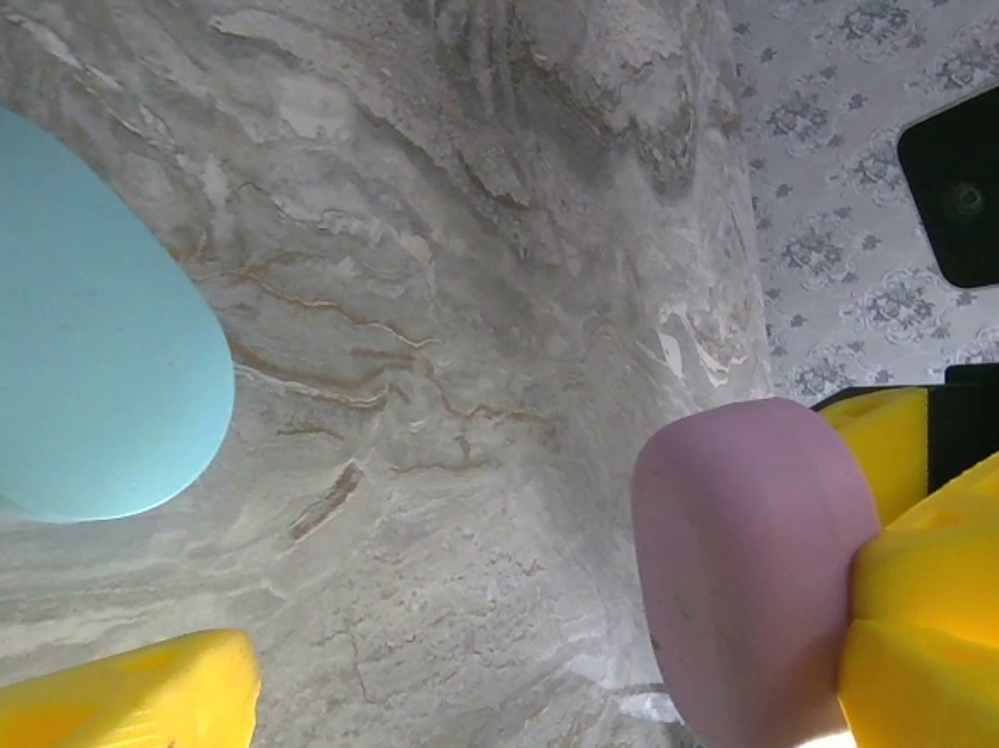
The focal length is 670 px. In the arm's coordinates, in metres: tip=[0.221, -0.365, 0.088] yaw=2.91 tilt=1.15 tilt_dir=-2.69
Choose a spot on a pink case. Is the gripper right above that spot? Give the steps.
Pink case: pixel (757, 580)
Where the gripper would land: (222, 622)
Gap right in the picture ≈ 0.013 m
Gap up in the picture ≈ 0.011 m
Picture right, in the arm's axes = (cos(yaw), sin(yaw)) = (cos(2.91), sin(2.91)) = (-0.973, 0.230)
Picture up, in the arm's axes = (-sin(yaw), cos(yaw)) = (-0.230, -0.973)
Move = gap right · picture right + gap up · picture up = 0.013 · (-0.973, 0.230) + 0.011 · (-0.230, -0.973) = (-0.015, -0.008) m
Goal = tip + move = (0.221, -0.365) + (-0.015, -0.008) = (0.206, -0.373) m
Distance to move = √((-0.015)² + (-0.008)²) = 0.017 m
Lined up (within 0.02 m)? 0.017 < 0.02, so yes
